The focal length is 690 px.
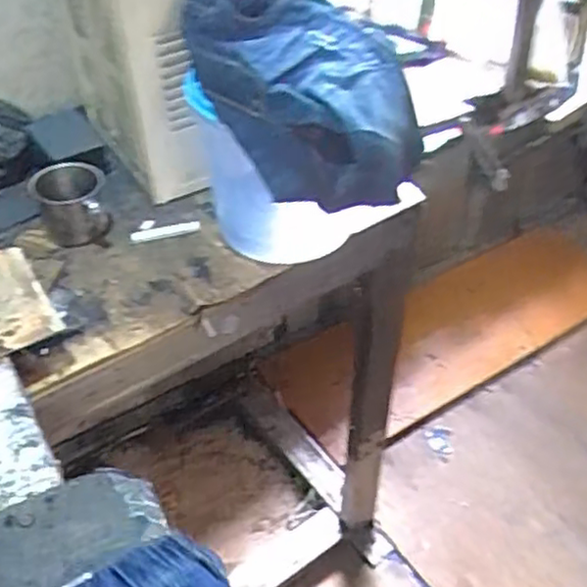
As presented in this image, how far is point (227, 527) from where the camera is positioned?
1.44m

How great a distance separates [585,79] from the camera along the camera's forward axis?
6.922ft

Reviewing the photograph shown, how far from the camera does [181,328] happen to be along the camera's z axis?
756mm

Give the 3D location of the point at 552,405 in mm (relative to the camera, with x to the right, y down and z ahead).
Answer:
(617, 266, 1687)

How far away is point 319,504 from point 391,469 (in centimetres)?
20.7

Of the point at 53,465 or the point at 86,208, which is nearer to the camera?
the point at 53,465

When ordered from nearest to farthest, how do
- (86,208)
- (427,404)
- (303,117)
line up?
(303,117) → (86,208) → (427,404)

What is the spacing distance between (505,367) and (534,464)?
30.3 cm

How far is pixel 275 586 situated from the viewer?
1358 mm

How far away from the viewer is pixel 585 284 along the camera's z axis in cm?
204.3

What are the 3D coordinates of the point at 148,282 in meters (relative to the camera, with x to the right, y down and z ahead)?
(-0.166, -0.012, 0.790)

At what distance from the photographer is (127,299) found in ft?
2.54

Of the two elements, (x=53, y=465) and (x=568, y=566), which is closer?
(x=53, y=465)

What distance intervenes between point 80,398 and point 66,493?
19.6 centimetres

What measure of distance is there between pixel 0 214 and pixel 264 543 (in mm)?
875

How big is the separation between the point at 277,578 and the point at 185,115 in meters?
0.96

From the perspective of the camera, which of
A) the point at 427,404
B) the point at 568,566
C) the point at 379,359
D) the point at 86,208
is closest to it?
the point at 86,208

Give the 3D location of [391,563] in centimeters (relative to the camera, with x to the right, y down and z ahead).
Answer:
(19.8, 54.8, 142.4)

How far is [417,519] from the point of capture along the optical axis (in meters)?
1.50

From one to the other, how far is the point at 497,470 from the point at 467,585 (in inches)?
10.07

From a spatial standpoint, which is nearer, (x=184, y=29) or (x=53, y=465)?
(x=53, y=465)

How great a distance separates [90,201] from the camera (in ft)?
2.59

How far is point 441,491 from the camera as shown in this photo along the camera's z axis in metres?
1.53
